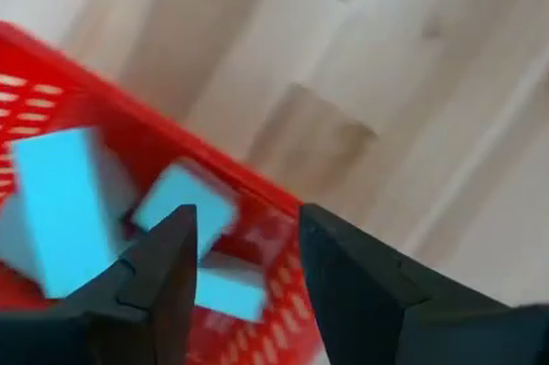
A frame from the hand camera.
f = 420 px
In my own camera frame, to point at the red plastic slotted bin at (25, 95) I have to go up.
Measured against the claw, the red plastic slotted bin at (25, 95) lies left.
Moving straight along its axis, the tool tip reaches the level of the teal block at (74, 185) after 3.9 cm.
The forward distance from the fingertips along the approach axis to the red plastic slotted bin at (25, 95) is 7.0 cm.
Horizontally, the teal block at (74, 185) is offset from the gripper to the left.
